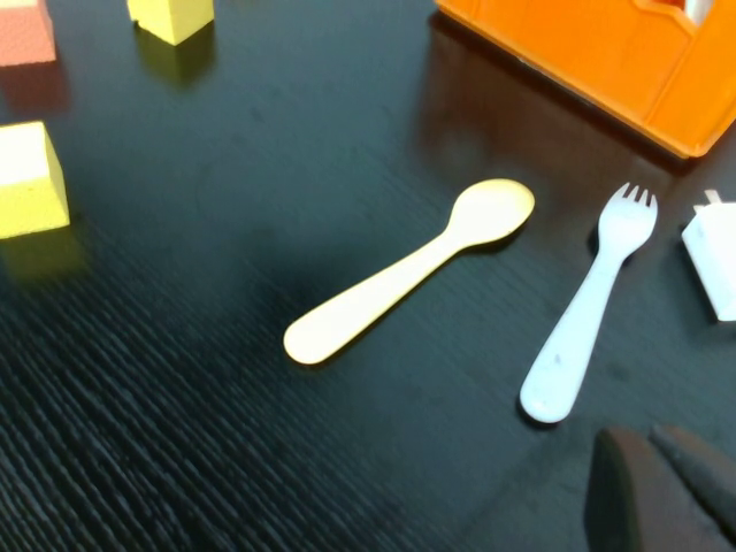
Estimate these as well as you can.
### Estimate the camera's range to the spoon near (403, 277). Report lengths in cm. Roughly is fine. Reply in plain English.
The camera is separated from the spoon near (403, 277) by 34cm.

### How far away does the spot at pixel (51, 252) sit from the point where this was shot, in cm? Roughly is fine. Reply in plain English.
The camera sees the spot at pixel (51, 252) at a depth of 33cm.

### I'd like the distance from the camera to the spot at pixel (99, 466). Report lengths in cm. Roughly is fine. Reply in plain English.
In camera coordinates, the spot at pixel (99, 466) has a depth of 28cm.

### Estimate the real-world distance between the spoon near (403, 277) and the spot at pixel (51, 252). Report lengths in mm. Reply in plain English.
As the crow flies, the spoon near (403, 277) to the spot at pixel (51, 252) is 165mm.

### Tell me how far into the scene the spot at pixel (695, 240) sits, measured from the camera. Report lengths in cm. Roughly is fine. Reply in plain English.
From where the picture was taken, the spot at pixel (695, 240) is about 36cm away.

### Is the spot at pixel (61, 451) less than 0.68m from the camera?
yes

